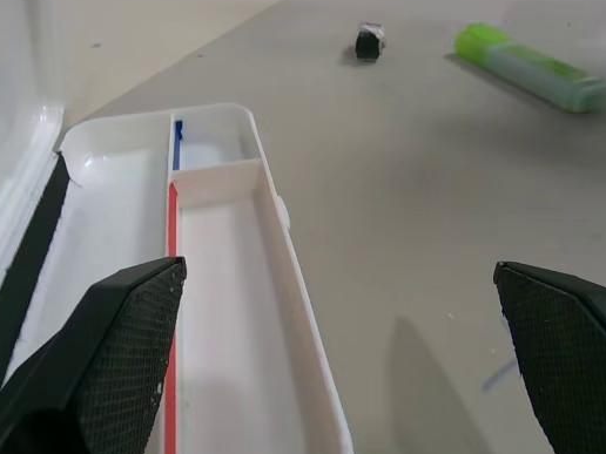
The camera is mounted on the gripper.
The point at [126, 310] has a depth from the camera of 0.072 meters.
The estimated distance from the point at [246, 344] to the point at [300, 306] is 0.021 meters.
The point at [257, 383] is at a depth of 0.136 meters.
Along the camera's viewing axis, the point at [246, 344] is 0.149 meters out.
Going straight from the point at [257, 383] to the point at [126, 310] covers 0.074 meters.
